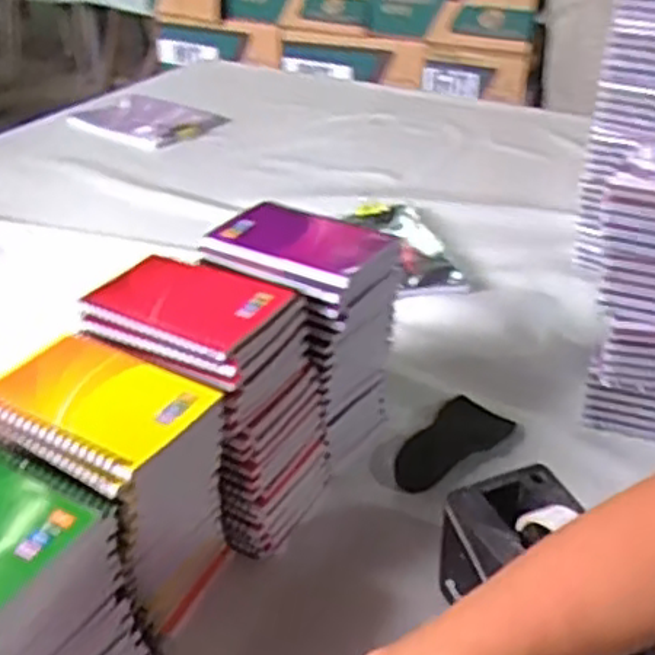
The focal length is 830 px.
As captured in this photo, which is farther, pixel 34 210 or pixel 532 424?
pixel 34 210

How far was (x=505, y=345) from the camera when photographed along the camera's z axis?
0.803m

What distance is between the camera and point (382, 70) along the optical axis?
201.3 cm

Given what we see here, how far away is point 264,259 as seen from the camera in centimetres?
59.3

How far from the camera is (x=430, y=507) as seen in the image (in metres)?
0.636

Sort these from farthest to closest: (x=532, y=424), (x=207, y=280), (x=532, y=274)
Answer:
(x=532, y=274)
(x=532, y=424)
(x=207, y=280)

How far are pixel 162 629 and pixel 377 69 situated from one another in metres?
1.721

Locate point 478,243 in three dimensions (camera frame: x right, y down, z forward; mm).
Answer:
(177, -99, 981)

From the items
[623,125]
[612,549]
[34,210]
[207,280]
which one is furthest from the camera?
[34,210]

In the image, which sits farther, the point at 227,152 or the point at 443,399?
the point at 227,152

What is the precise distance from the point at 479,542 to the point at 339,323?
0.173m

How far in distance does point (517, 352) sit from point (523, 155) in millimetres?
496

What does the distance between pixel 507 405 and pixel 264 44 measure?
4.949 ft

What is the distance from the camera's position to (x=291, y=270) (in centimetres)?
58.2

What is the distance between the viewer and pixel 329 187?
3.663 feet

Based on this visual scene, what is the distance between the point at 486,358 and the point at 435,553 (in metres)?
0.240

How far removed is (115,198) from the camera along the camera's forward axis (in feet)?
3.449

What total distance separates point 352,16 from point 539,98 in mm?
471

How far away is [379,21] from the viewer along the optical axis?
6.016 feet

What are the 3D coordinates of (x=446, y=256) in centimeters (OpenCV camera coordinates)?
(12.9, -7.7, 90.5)

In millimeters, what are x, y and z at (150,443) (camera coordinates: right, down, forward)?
(-102, 67, 483)

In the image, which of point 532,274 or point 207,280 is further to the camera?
point 532,274

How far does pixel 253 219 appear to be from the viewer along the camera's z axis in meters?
0.640
